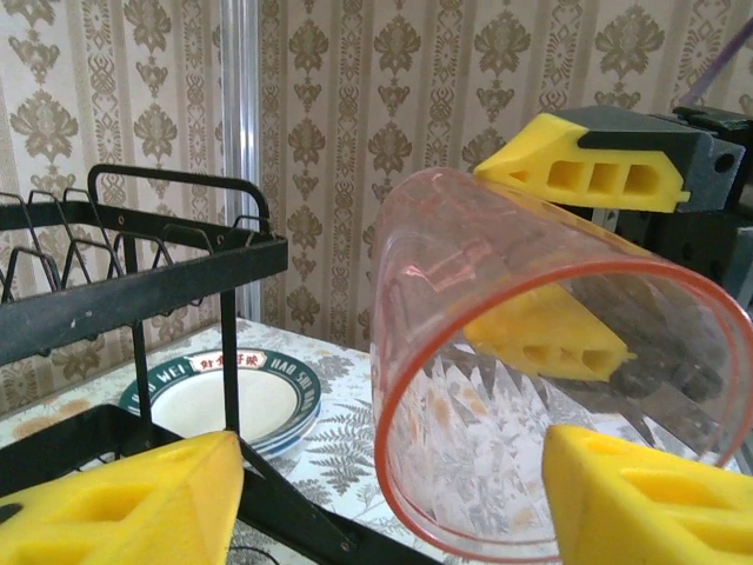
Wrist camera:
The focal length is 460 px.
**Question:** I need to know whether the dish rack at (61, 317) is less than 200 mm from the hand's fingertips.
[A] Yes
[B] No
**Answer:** [A] Yes

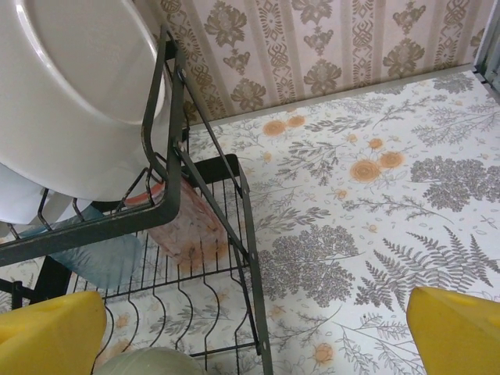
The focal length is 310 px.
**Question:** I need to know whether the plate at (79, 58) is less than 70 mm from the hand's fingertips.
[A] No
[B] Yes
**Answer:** [A] No

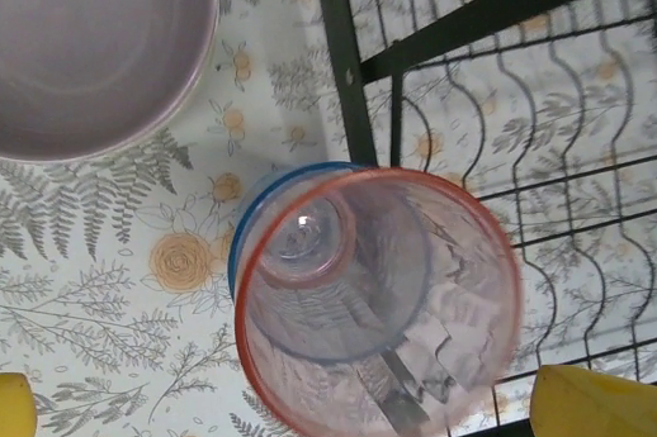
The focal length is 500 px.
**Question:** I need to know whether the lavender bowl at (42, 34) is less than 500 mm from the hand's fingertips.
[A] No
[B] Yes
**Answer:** [B] Yes

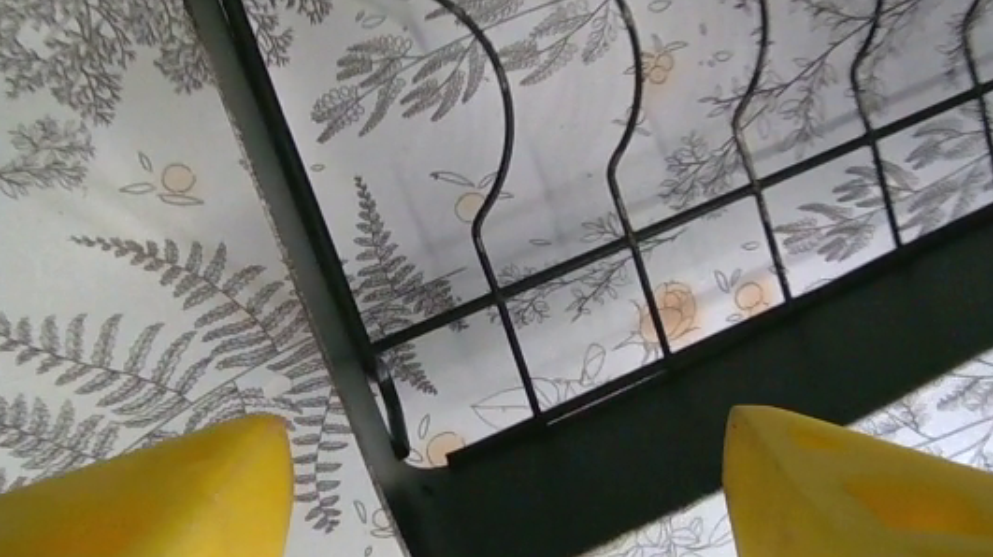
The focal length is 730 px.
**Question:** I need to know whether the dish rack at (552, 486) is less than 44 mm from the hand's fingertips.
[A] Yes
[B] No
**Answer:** [B] No

